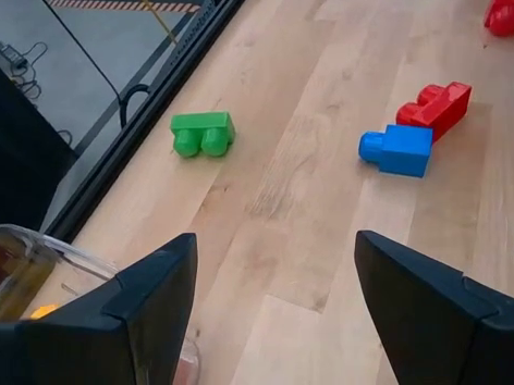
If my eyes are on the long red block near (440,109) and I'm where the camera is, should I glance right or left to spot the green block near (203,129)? Left.
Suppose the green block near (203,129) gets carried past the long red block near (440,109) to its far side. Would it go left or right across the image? Right.
